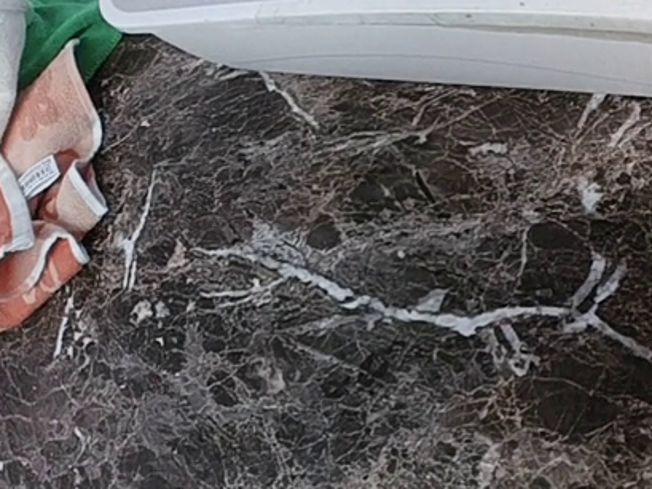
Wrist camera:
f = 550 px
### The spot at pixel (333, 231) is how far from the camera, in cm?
~24.0 cm

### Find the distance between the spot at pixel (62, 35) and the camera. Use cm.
~35.4 cm

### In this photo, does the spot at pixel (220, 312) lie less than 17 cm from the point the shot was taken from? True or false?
false

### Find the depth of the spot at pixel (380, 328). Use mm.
~217 mm

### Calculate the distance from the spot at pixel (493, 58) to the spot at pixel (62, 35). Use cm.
~32.0 cm

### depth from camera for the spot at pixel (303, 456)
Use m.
~0.215 m

